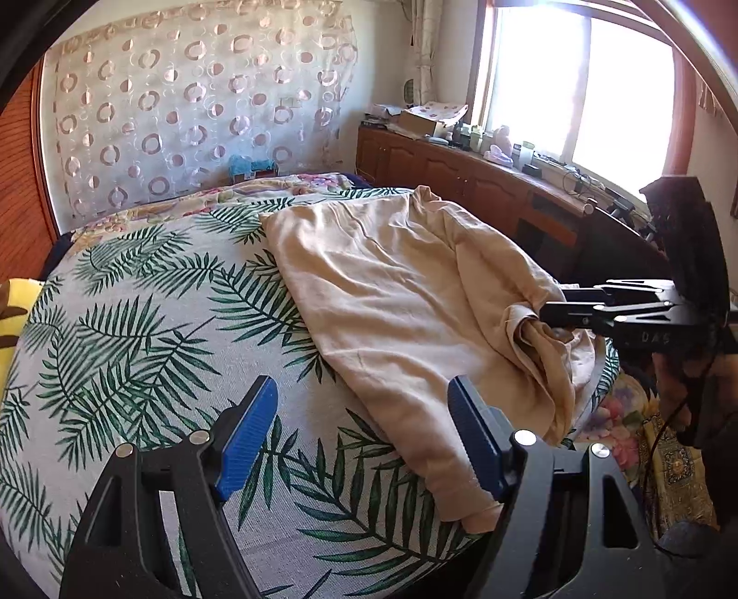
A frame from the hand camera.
nearer the camera, the bed at (137,323) or the point at (258,187):
bed at (137,323)
the patterned curtain at (185,106) vs the point at (443,544) farther:
patterned curtain at (185,106)
the wooden cabinet at (438,160) depth estimate (inches):
56
the point at (376,239) distance from viewpoint (inches):
13
